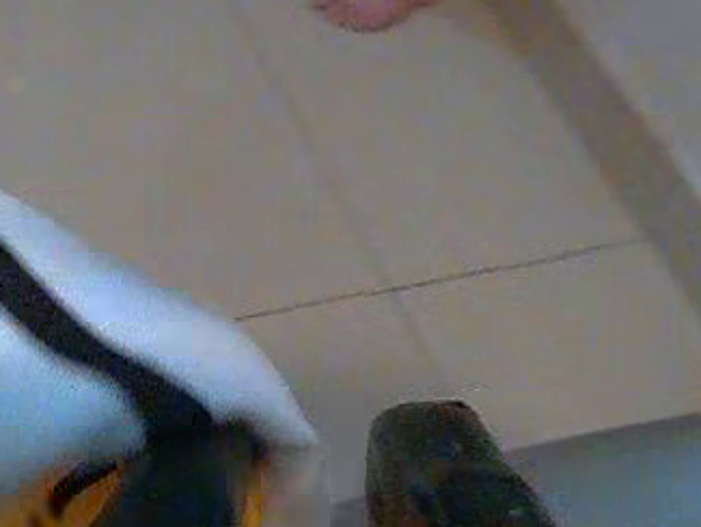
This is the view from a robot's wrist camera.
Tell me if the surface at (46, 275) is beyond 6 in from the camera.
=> no
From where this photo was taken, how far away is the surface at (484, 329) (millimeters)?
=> Close to 932 mm.
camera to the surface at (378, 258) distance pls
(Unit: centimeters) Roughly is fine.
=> Looks like 92 cm.
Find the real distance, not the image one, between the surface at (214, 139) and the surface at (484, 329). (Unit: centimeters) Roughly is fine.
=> Close to 34 cm.
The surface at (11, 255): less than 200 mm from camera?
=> yes
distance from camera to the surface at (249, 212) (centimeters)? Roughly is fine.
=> Roughly 88 cm.
